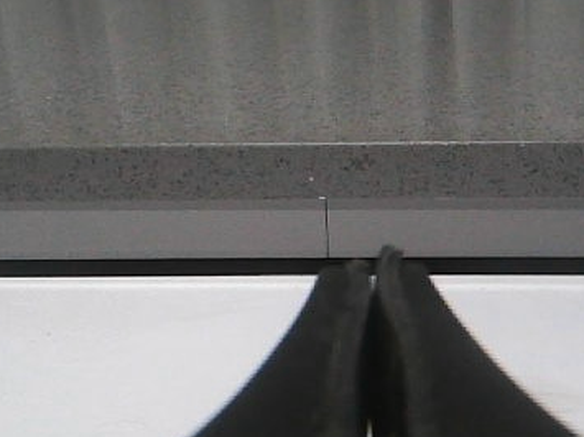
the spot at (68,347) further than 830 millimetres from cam no
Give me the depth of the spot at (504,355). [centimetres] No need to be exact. 46 centimetres
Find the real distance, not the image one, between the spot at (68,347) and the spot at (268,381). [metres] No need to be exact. 0.44 metres
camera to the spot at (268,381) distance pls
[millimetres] 90 millimetres
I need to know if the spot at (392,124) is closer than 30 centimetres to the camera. no
